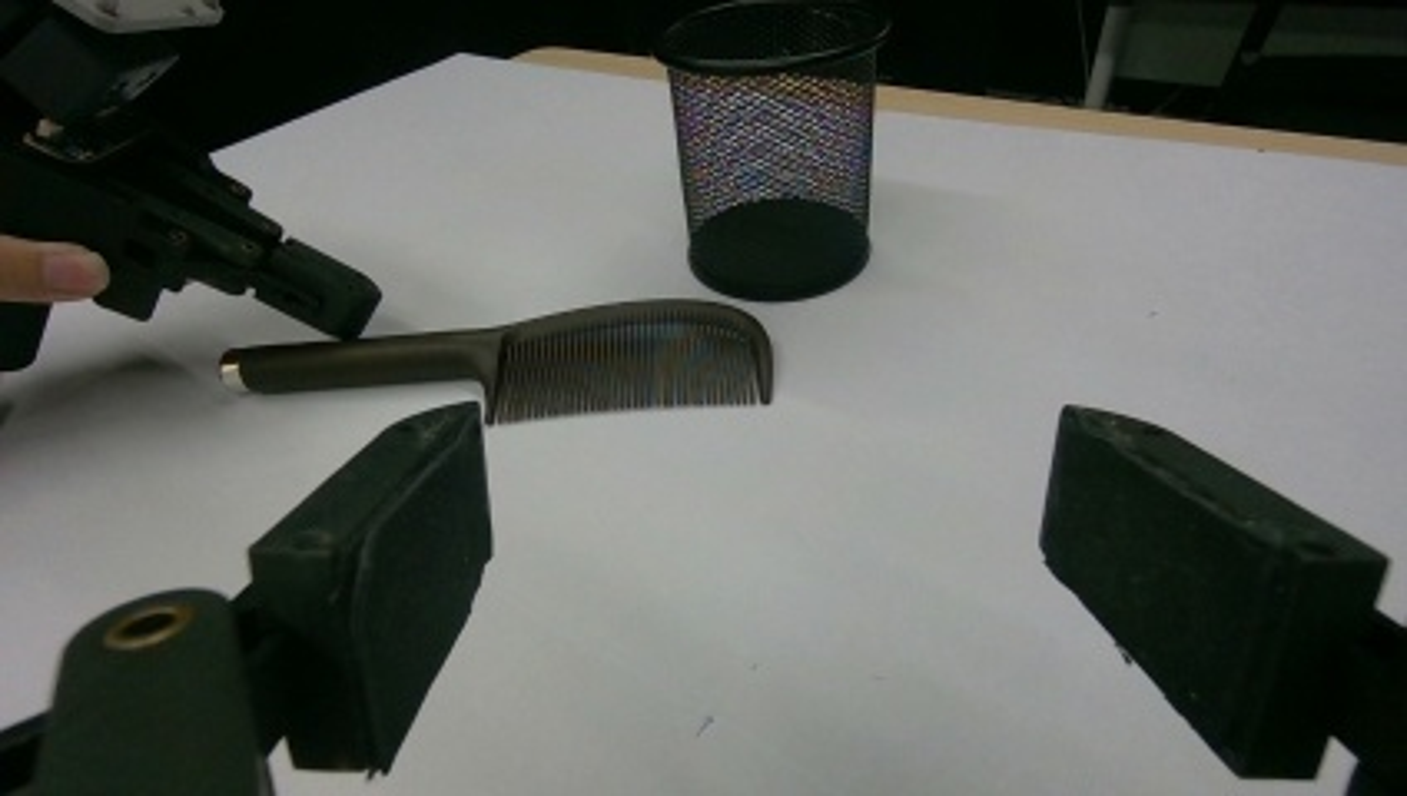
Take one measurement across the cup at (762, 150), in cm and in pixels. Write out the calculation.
Real size ≈ 7.5 cm
Edge pixels: (678, 150), (871, 150)
Size in pixels = 871 - 678 = 193 px
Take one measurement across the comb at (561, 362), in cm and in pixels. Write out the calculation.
Real size ≈ 20.9 cm
Edge pixels: (241, 387), (767, 347)
Size in pixels = sqrt((767 - 241)^2 + (387 - 347)^2) = 528 px
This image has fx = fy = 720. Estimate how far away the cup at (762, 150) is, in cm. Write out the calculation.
Distance from the camera = focal length * real size / size in pixels = 720 * 7.5 / 193 = 28.0 cm
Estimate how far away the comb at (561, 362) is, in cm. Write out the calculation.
Distance from the camera = focal length * real size / size in pixels = 720 * 20.9 / 528 = 28.5 cm
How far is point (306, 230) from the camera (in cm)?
40.5
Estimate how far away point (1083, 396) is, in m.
0.249
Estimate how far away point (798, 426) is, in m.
0.252
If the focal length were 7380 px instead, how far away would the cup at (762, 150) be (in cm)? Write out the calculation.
Distance from the camera = focal length * real size / size in pixels = 7380 * 7.5 / 193 = 286.8 cm
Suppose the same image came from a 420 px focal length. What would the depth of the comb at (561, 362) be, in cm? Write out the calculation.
Distance from the camera = focal length * real size / size in pixels = 420 * 20.9 / 528 = 16.6 cm
